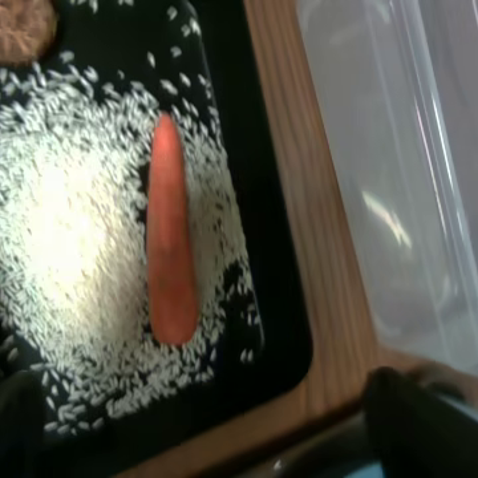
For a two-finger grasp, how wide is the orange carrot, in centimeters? approx. 2.3 cm
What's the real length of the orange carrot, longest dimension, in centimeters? approx. 13.6 cm
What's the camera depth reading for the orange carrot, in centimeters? approx. 24.2 cm
